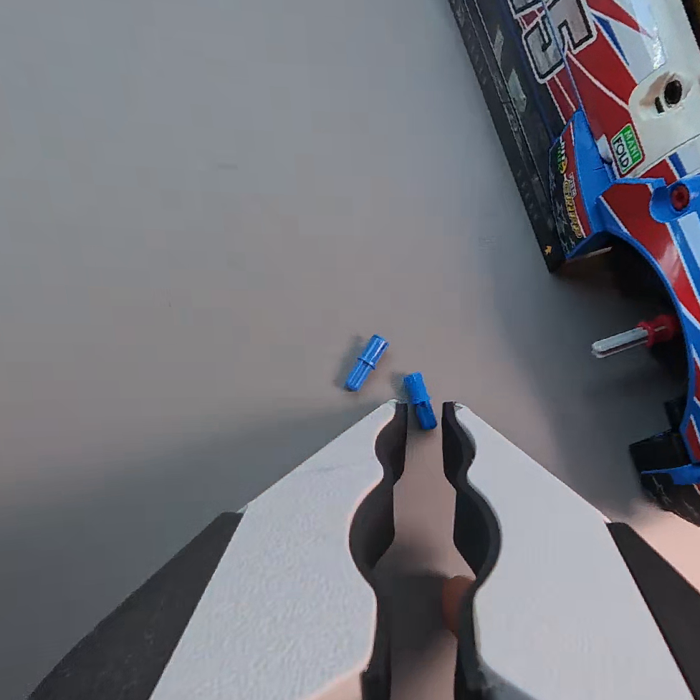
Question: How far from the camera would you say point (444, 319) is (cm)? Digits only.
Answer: 16

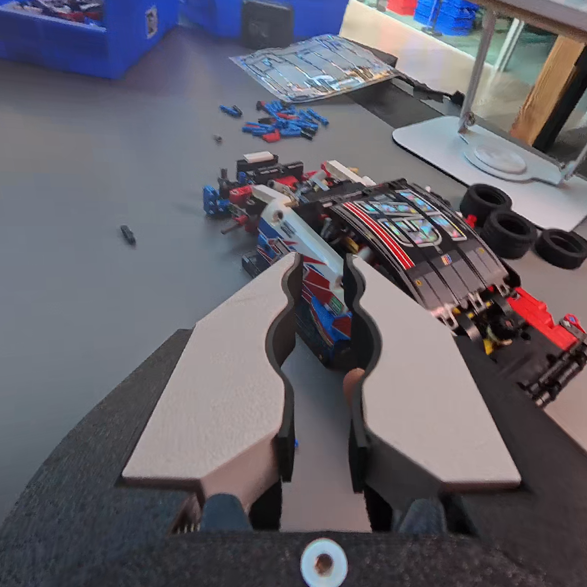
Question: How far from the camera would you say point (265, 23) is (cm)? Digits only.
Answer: 58

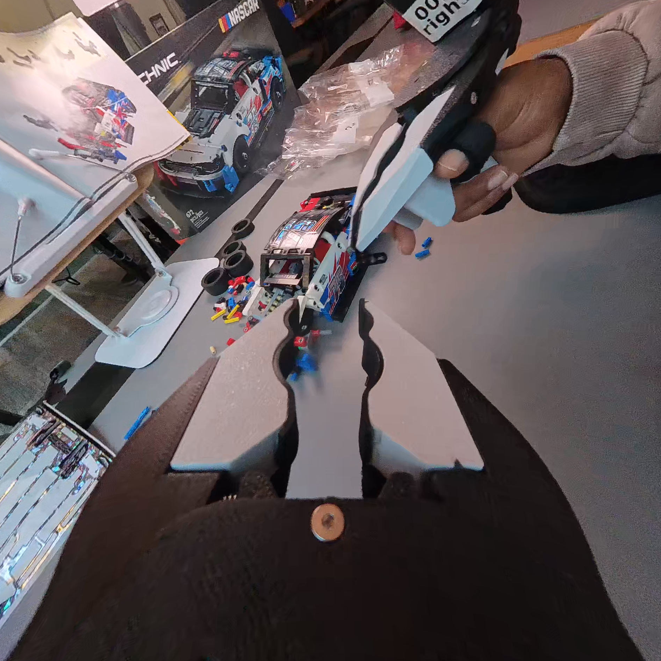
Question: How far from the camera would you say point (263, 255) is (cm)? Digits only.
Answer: 33

